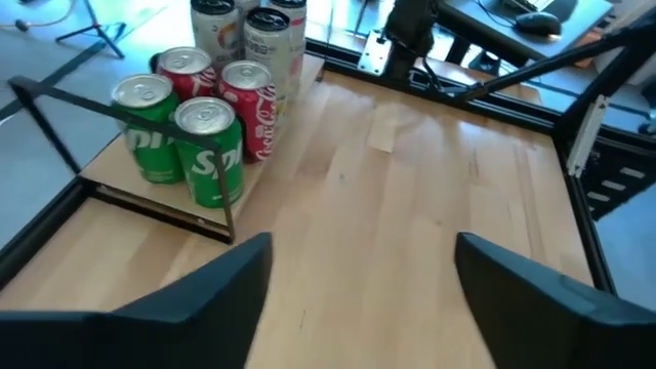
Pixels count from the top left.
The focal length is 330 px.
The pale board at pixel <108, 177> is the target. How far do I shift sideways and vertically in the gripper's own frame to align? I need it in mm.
284 left and 70 down

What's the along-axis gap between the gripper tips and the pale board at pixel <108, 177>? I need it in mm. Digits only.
284

